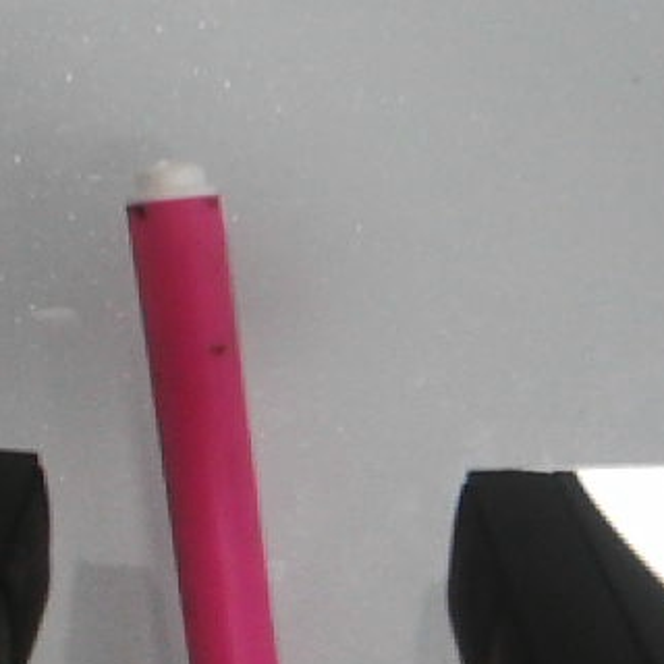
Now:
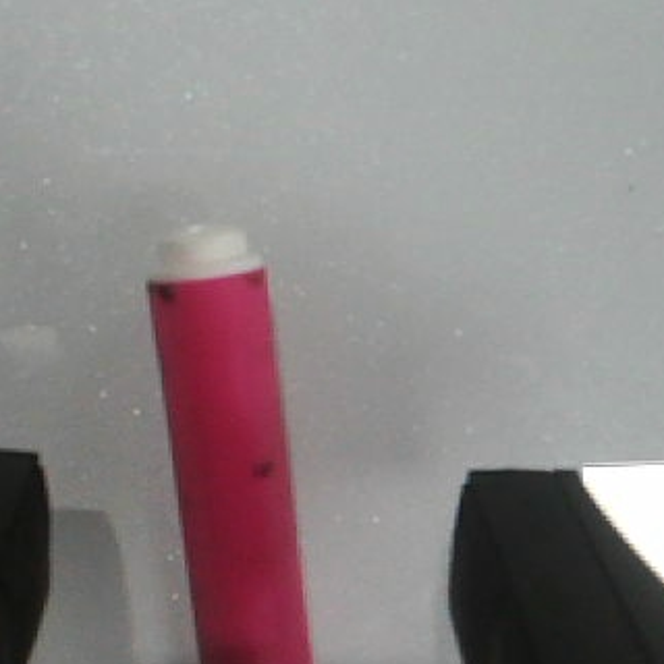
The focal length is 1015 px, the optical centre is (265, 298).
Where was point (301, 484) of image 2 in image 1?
[250, 373]
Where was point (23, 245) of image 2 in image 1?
[27, 180]
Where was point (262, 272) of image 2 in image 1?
[218, 199]
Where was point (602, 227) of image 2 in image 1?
[488, 168]
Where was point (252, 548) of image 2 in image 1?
[209, 413]
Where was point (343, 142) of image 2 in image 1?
[283, 99]
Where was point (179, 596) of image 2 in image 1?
[152, 464]
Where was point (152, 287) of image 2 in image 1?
[129, 209]
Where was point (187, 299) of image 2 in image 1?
[158, 218]
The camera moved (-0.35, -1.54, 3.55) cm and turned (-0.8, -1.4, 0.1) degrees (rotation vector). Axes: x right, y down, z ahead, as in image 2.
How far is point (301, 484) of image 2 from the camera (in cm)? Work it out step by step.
Same point in image 1: (250, 373)
Lens distortion: small
With the camera's turn undone = (250, 373) rotated by (0.8, 1.4, -0.1) degrees = (275, 359)
Parallax in y = 359 - 484 = -125 px
Pixels from centre = 359 - 298 = 61 px
Depth = (focal length · move down - pixels from centre · move ahead) / parallax = (1015 · (-1.54) - 61 · 3.55) / (-125) = (-1563.1 - 216.55) / (-125) = -1779.65 / (-125) = 14.2 cm
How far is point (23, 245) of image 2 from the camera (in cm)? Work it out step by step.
Same point in image 1: (27, 180)
Lens distortion: small
With the camera's turn undone = (27, 180) rotated by (0.8, 1.4, -0.1) degrees = (52, 167)
Parallax in y = 167 - 245 = -78 px
Pixels from centre = 167 - 298 = -131 px
Depth = (focal length · move down - pixels from centre · move ahead) / parallax = (1015 · (-1.54) - (-131) · 3.55) / (-78) = (-1563.1 - (-465.05)) / (-78) = -1098.05 / (-78) = 14.1 cm
